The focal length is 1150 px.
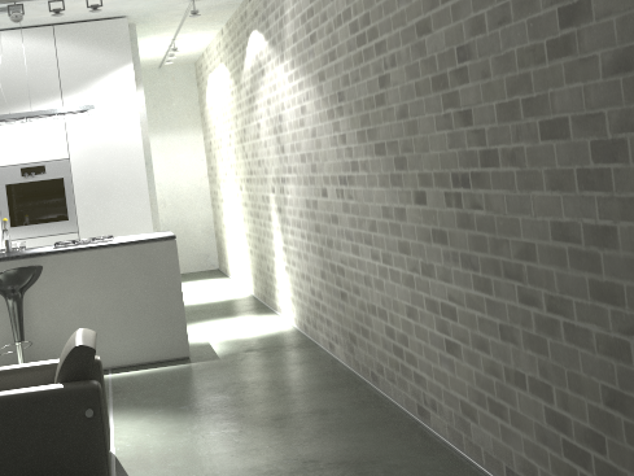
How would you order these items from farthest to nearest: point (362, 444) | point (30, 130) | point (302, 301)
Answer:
1. point (30, 130)
2. point (302, 301)
3. point (362, 444)

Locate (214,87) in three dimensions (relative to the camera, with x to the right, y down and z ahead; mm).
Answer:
(-1274, -1873, 14203)

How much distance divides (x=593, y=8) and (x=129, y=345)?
20.1 ft

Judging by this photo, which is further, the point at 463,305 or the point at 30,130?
the point at 30,130

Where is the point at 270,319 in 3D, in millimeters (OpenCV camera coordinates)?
(-440, 760, 10776)

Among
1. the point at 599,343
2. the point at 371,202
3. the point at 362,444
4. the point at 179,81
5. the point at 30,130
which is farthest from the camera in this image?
the point at 179,81

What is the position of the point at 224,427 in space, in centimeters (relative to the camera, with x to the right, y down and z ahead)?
(-53, 107, 657)

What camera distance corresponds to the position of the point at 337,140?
7.37 meters

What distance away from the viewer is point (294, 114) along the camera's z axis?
28.8 feet

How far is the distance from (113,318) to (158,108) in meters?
7.92

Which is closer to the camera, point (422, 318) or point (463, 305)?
point (463, 305)

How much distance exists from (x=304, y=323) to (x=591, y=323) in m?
5.93

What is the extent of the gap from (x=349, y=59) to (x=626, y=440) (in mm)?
3549

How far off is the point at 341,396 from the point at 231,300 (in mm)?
5698

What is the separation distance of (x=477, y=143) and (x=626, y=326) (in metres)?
1.32

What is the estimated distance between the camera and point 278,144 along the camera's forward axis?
9.80 metres

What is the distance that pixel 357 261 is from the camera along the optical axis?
7.27 meters

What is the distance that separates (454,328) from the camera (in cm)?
538

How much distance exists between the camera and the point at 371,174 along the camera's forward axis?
6.58 m

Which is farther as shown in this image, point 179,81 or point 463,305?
point 179,81

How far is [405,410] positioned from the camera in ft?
21.2

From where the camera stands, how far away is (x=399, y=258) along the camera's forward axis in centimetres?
620

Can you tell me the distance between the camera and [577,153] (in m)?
3.76
